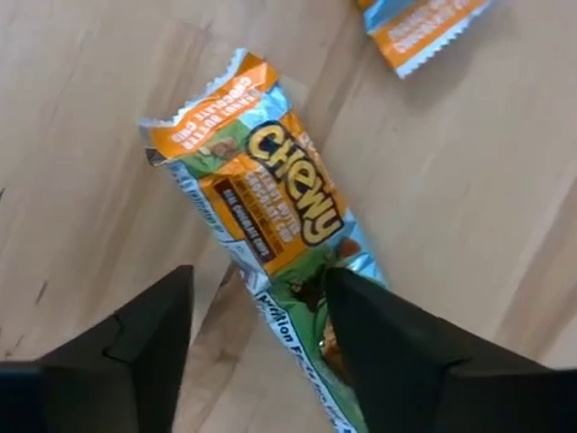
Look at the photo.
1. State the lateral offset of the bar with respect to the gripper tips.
Best guess: 3 mm to the left.
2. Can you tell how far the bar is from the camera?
Roughly 96 mm from the viewpoint.
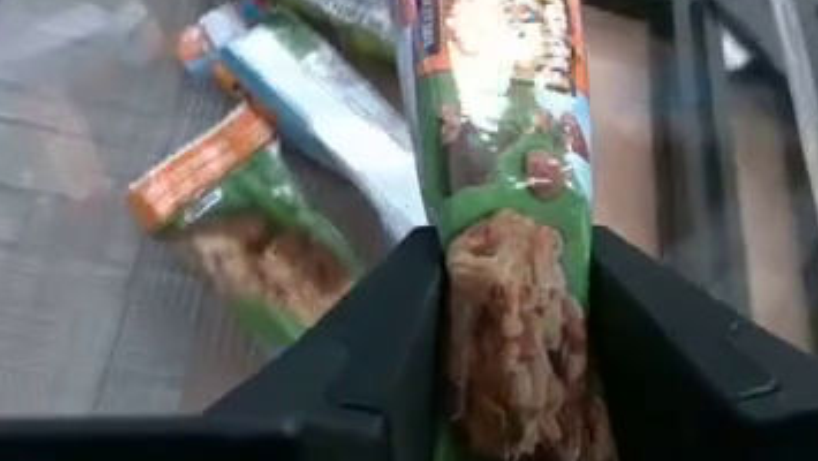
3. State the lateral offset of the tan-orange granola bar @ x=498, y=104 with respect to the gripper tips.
Best guess: 3 mm to the left.
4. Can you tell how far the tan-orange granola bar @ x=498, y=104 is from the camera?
Roughly 96 mm from the viewpoint.
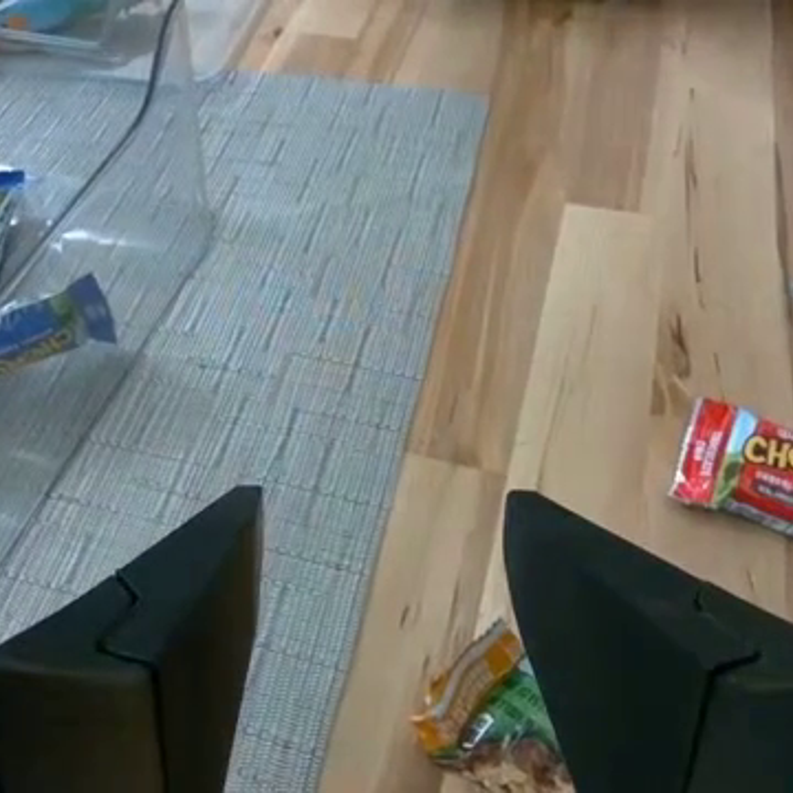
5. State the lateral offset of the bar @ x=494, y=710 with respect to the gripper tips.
Best guess: 34 mm to the right.
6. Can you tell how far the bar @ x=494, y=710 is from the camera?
Roughly 194 mm from the viewpoint.
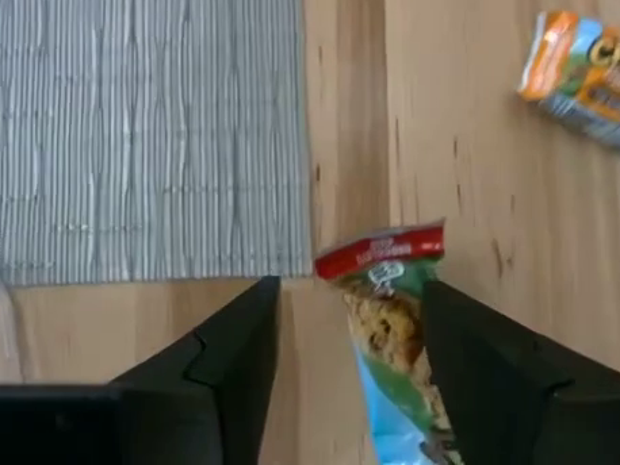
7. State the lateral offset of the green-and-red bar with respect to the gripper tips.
Best guess: 12 mm to the right.
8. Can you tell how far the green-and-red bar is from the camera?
Roughly 136 mm from the viewpoint.
